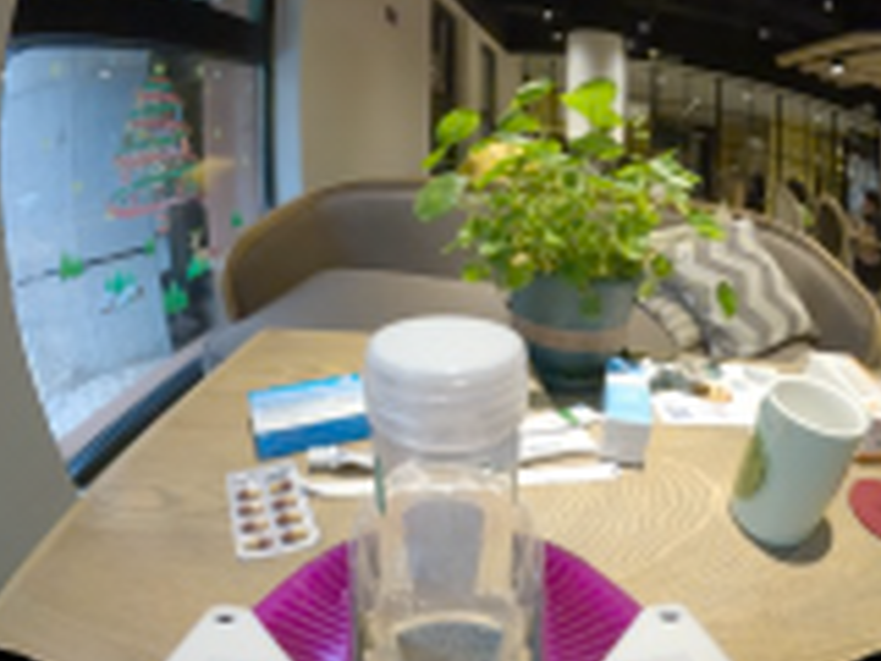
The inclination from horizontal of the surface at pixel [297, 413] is 7 degrees.
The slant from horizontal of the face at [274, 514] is 1 degree.
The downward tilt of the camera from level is 22 degrees.
